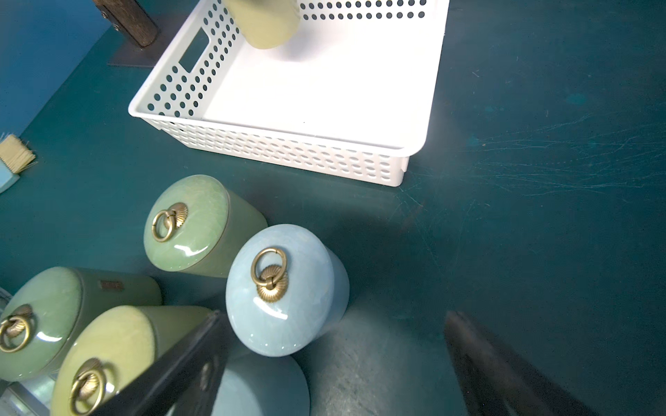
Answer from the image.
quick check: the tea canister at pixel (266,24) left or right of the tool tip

From what I can see, left.

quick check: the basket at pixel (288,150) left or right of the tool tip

From what I can see, left.

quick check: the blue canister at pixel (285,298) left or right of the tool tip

From what I can see, left.

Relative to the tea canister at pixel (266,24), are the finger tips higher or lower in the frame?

The finger tips are lower in the frame.

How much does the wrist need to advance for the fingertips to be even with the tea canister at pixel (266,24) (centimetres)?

About 26.2 centimetres, forward only.

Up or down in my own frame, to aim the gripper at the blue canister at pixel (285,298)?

It's down in the gripper's frame.

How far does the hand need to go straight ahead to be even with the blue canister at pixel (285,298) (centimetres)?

Looks like 4.9 centimetres.

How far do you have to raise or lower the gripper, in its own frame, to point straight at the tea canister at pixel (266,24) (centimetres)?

Shift 13.5 centimetres up.

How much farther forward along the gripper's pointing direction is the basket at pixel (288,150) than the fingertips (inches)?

7.4 inches from the fingertips.

